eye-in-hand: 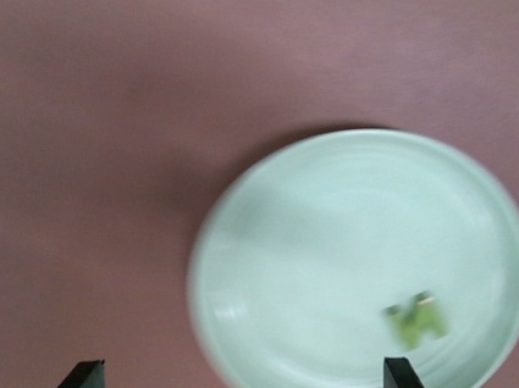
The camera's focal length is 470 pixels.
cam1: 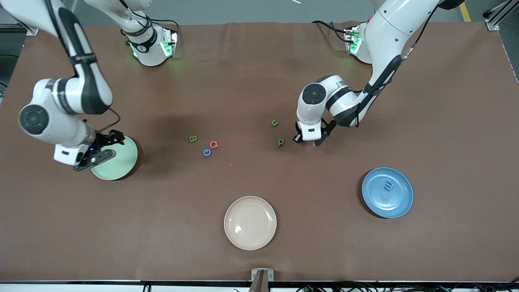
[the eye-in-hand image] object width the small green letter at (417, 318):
1.4 in
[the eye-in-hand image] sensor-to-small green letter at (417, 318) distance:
11.7 in
